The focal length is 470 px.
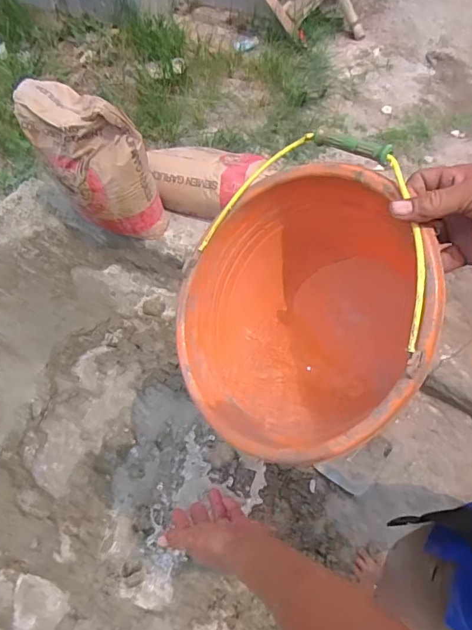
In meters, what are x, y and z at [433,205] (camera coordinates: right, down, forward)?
(0.156, -0.086, 0.367)

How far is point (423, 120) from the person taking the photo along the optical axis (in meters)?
2.04

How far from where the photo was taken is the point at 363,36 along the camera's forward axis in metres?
2.18

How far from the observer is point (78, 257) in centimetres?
166.7

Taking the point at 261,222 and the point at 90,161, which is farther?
the point at 90,161

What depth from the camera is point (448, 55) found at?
218.8 cm

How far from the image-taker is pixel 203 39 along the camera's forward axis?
2.11 m

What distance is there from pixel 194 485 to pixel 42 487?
0.78m

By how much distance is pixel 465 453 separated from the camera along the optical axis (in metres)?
1.38

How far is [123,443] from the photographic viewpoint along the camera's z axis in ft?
4.26

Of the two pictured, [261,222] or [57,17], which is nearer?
[261,222]

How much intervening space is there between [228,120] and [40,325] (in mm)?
1133

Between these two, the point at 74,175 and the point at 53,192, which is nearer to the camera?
the point at 74,175

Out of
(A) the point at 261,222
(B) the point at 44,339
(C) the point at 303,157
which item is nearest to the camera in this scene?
(A) the point at 261,222

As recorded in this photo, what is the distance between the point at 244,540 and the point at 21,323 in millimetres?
1244

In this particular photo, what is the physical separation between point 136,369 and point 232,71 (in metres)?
1.46

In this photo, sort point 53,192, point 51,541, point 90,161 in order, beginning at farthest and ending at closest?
point 53,192
point 90,161
point 51,541

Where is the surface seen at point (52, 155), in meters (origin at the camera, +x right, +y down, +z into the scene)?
(-0.514, -0.446, 1.303)

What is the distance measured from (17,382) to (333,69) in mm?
1844

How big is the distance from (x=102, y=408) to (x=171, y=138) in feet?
3.70

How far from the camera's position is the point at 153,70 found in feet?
6.54

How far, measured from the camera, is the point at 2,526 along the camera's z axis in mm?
1190

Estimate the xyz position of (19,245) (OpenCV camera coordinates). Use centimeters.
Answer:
(-74.3, -23.8, 159.5)
